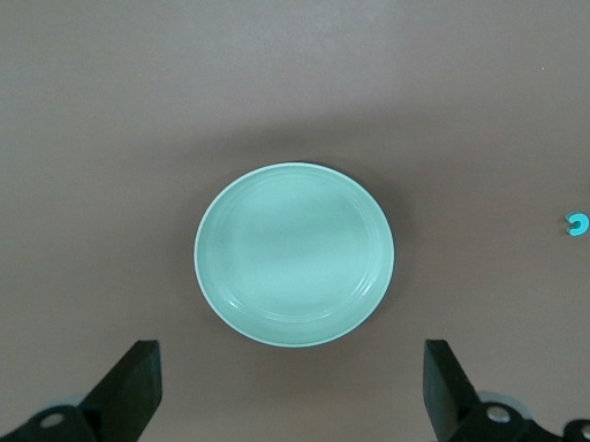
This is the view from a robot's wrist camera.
**Question:** Moving forward 48 centimetres along where it's aimed, does the hand stay short of the round mint-green plate near 296,253?
**Answer:** no

